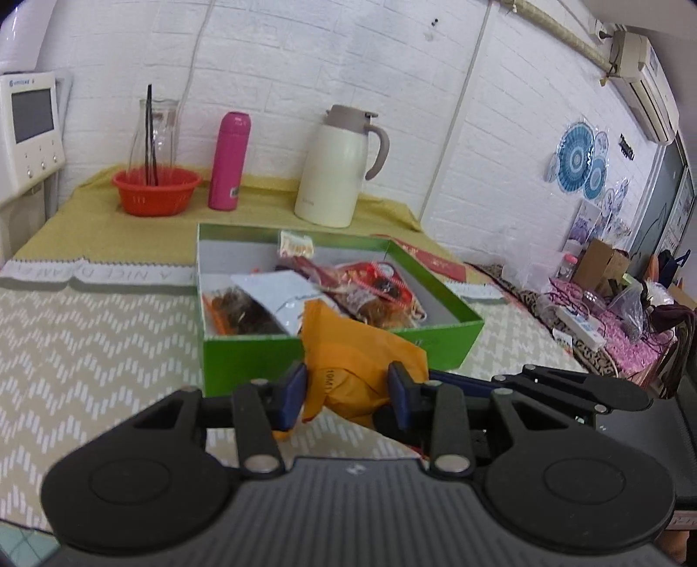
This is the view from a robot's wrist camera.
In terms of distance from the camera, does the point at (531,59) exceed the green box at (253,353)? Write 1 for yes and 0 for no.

1

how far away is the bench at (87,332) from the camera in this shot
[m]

Maybe 0.226 meters.

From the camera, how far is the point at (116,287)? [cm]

Approximately 29.5 centimeters.

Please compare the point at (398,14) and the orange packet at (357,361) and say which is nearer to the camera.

Should be the orange packet at (357,361).

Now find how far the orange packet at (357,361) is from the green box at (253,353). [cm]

Best guess: 9.8 centimeters.

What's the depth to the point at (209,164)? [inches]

Roughly 24.2 inches from the viewpoint.

